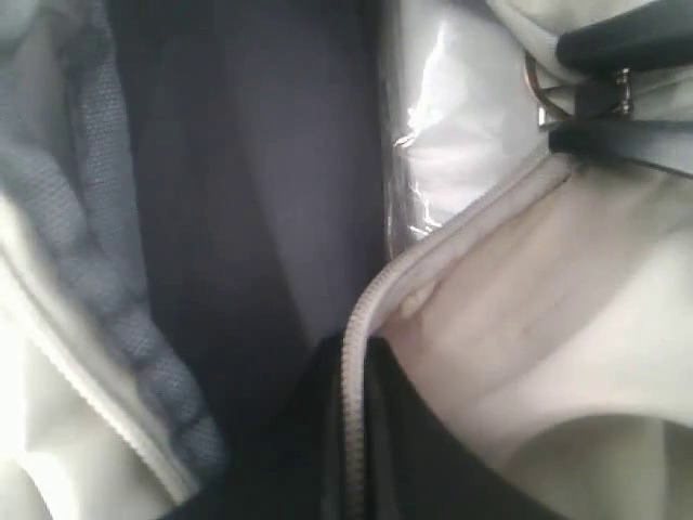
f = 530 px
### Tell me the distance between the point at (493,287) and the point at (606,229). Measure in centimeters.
3.4

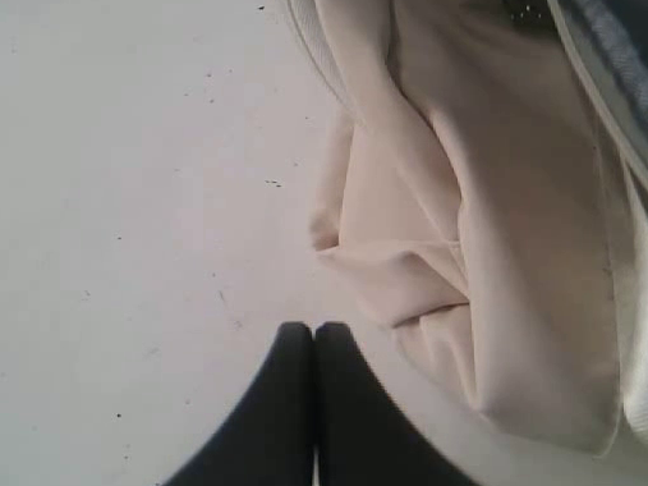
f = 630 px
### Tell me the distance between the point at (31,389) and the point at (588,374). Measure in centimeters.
20.1

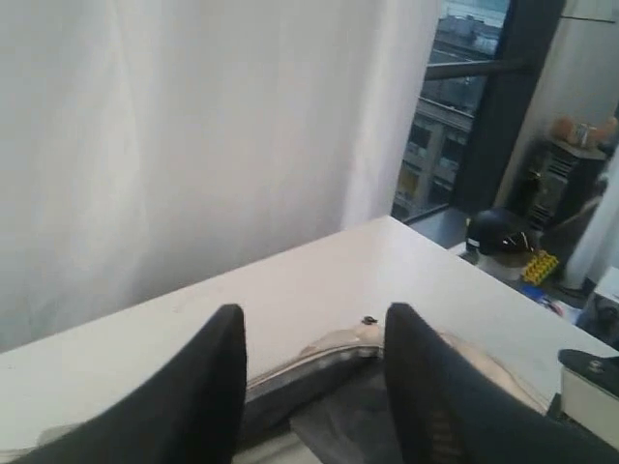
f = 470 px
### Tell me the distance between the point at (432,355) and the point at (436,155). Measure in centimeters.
235.2

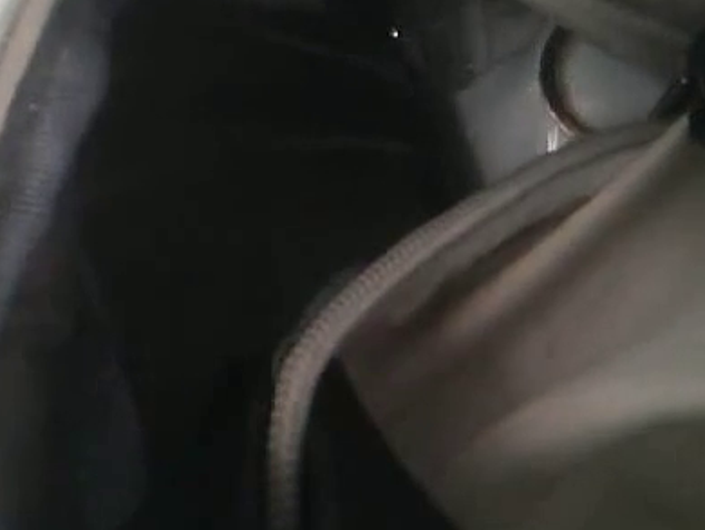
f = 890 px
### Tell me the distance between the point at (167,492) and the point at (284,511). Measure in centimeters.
1.2

